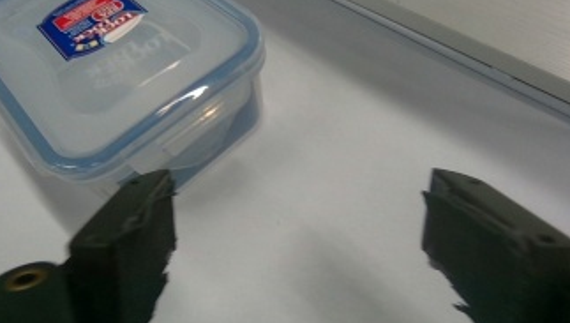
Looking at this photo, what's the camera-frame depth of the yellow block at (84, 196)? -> There isn't a yellow block in this view.
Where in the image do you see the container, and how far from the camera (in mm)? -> (106, 67), 138 millimetres
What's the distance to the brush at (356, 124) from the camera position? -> I can't tell, because I don't see any brush.
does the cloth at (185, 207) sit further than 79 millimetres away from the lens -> I can't see the cloth here.
